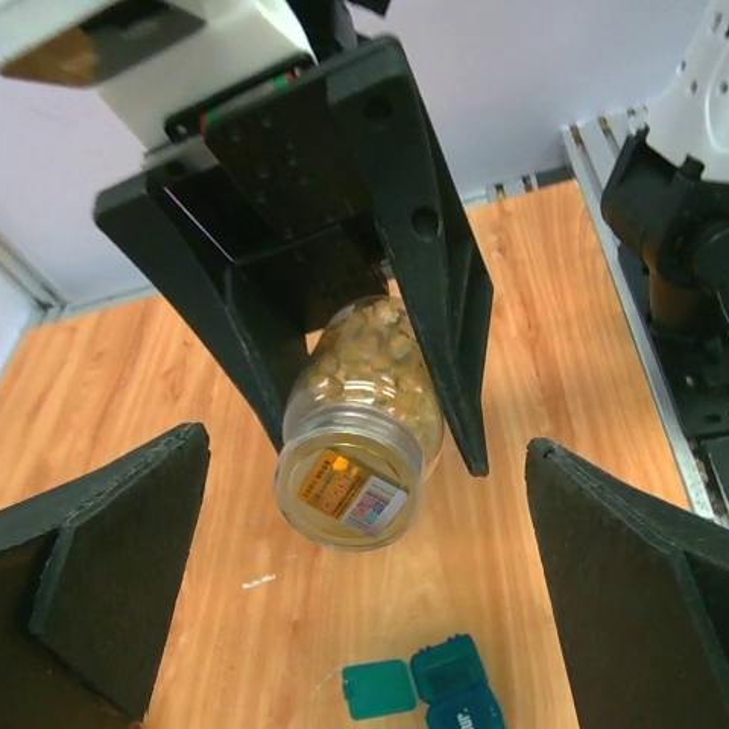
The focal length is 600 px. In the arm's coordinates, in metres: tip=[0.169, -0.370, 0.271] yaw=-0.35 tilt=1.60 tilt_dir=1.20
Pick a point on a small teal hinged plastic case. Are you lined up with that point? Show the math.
Small teal hinged plastic case: pixel (429, 685)
Spot straight below the gripper: (364, 443)
Gap right in the picture: about -0.053 m (measured in the arm's xy plane; from this camera angle, the point appears right of the landing spot)
Gap up in the picture: about 0.003 m
Picture right, in the arm's axes = (cos(yaw), sin(yaw)) = (cos(-0.35), sin(-0.35)) = (0.939, -0.343)
Picture up, in the arm's axes = (-sin(yaw), cos(yaw)) = (0.343, 0.939)
Move = gap right * picture right + gap up * picture up = -0.053 * (0.939, -0.343) + 0.003 * (0.343, 0.939) = (-0.049, 0.021) m
New position = tip + move = (0.169, -0.370) + (-0.049, 0.021) = (0.120, -0.349) m
Length of the move = sqrt((-0.049)^2 + 0.021^2) = 0.053 m
Lined up (within 0.02 m)? 0.053 >= 0.02, so no
